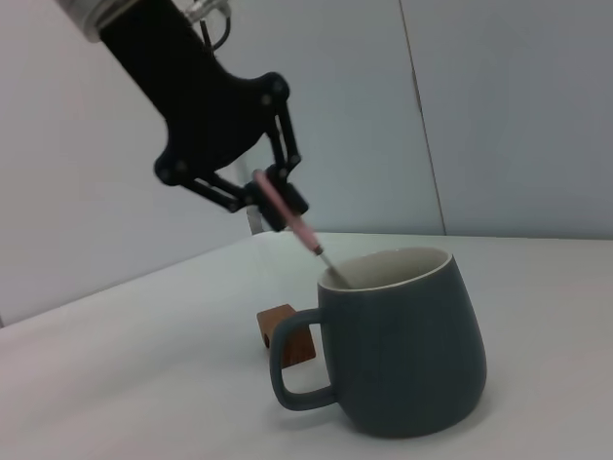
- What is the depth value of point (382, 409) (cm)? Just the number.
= 32.3
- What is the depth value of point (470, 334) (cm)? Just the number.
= 32.7
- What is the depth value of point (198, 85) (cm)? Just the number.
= 36.7
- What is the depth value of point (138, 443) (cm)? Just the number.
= 39.4
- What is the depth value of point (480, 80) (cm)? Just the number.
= 61.9
